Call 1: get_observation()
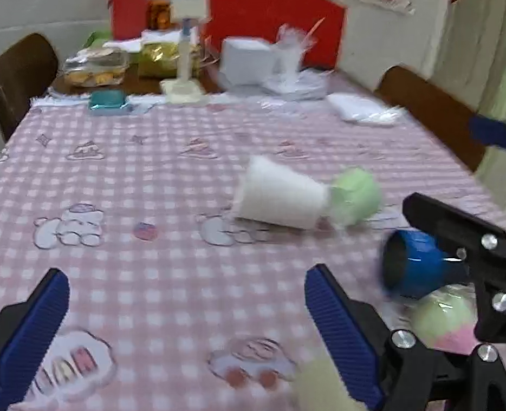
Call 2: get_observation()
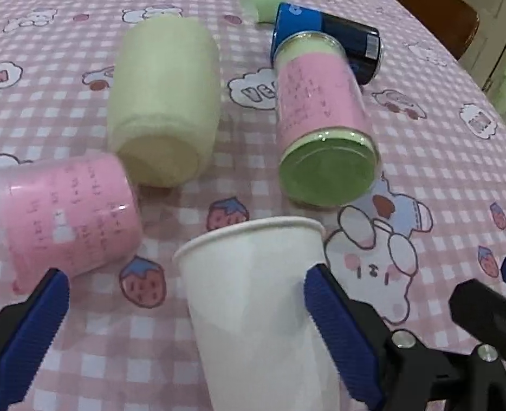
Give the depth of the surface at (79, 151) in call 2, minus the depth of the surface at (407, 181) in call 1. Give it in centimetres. -28.8 cm
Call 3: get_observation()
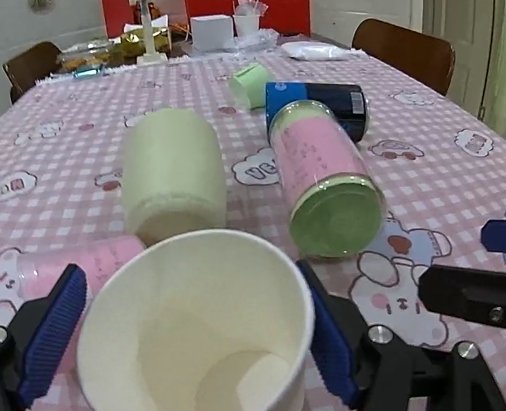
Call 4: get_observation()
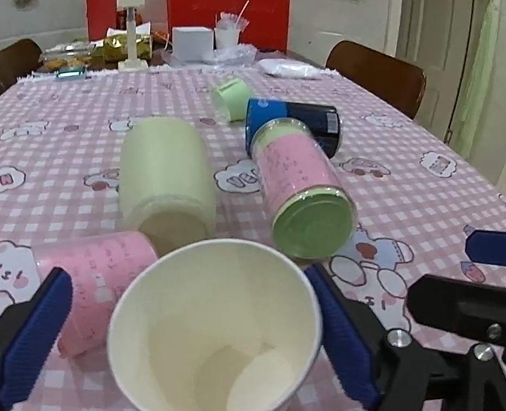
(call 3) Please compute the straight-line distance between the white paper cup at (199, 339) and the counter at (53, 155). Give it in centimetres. about 33.6 cm
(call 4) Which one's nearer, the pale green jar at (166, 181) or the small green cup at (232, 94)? the pale green jar
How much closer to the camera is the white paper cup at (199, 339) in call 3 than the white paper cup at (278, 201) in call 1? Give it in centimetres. 21.4 cm
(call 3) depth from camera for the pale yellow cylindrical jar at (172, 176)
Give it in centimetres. about 19.7 cm
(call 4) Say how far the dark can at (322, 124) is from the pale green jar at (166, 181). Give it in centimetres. about 22.1 cm
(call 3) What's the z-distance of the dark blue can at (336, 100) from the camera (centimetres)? about 33.0 cm
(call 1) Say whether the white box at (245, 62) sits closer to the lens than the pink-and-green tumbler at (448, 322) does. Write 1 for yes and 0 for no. 0
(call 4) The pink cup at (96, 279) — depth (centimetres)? about 15.5 cm
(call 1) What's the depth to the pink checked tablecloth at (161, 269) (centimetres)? about 29.8 cm
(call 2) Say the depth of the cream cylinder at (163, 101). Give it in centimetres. about 17.0 cm
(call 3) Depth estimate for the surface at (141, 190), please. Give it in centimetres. about 19.1 cm
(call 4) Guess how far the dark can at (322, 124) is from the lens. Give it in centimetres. about 37.1 cm
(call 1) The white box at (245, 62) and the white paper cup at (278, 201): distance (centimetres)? about 46.6 cm
